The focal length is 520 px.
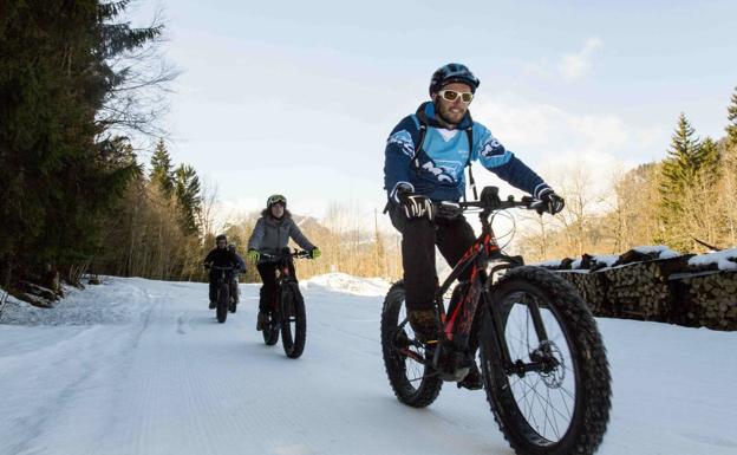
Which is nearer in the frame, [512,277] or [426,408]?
[512,277]

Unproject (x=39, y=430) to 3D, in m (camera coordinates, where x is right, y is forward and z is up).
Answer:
(-1.72, 2.74, -1.06)

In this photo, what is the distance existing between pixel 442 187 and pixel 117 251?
3939 centimetres

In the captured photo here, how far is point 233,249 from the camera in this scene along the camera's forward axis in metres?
12.5

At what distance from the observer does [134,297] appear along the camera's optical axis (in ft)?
61.3

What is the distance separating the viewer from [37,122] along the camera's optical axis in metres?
7.62

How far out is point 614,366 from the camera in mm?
4836

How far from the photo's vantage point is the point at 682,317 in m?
7.63

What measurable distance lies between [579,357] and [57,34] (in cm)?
999

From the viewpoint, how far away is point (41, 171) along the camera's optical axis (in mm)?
8203

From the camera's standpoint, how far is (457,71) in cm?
318

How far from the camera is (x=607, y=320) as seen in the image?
28.4ft

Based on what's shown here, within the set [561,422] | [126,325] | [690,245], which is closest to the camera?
[561,422]

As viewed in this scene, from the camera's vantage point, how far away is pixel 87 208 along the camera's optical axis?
9797 mm

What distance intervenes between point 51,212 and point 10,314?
10.3 ft

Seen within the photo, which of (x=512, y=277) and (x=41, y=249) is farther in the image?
(x=41, y=249)

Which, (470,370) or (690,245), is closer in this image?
(470,370)

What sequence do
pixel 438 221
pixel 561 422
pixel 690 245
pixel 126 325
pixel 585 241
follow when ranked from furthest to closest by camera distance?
pixel 585 241
pixel 690 245
pixel 126 325
pixel 438 221
pixel 561 422

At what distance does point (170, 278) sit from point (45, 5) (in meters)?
53.3

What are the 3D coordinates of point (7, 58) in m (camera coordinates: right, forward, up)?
(-4.92, 7.12, 2.30)

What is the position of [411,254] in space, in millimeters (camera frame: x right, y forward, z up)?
(245, 2969, -154)

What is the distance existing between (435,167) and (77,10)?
834 centimetres

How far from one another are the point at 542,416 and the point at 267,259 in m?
4.76
